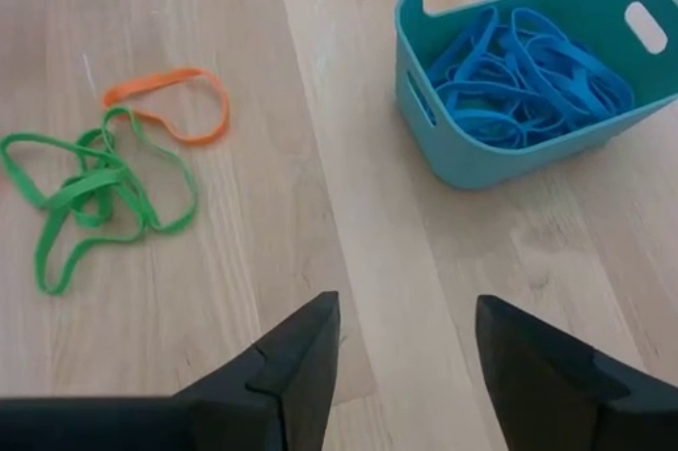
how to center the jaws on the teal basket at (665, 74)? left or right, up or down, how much 154 mm to the right and 59 mm up should do it.
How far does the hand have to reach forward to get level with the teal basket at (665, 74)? 157 mm or so.
